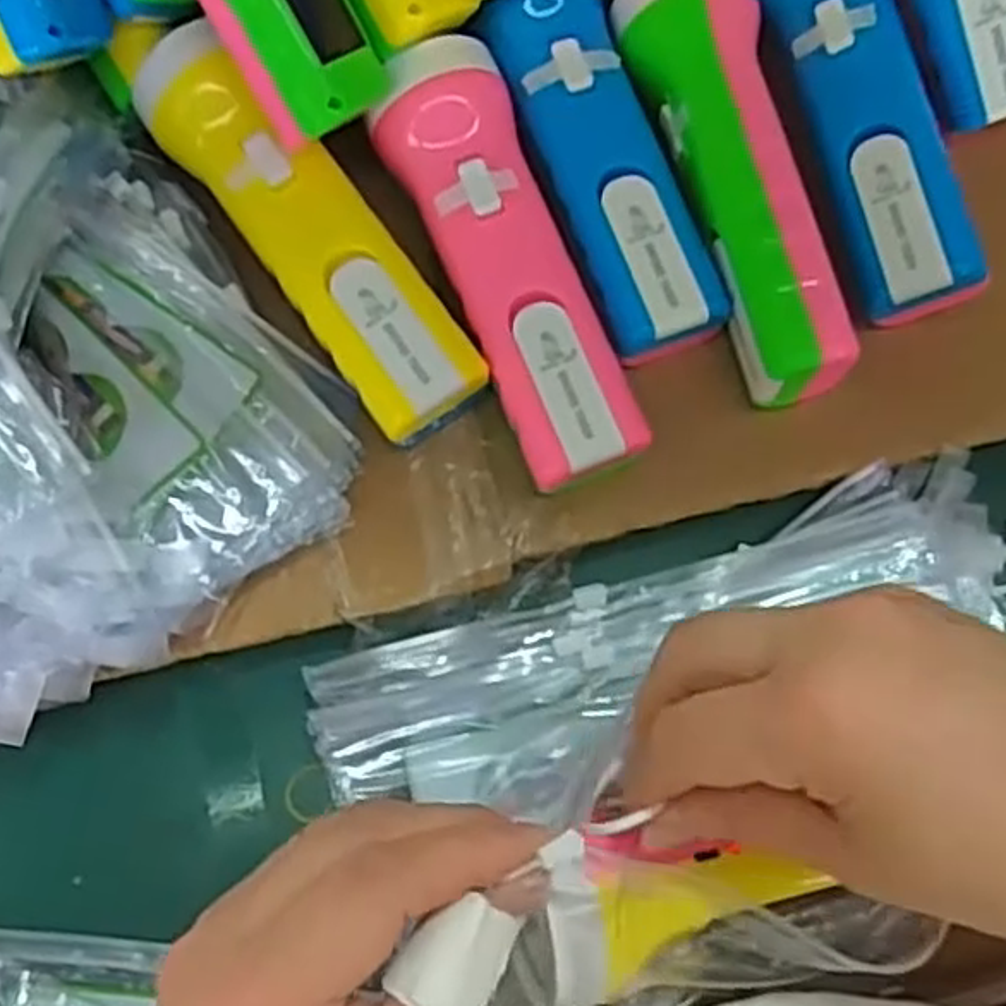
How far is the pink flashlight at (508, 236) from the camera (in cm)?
38.7
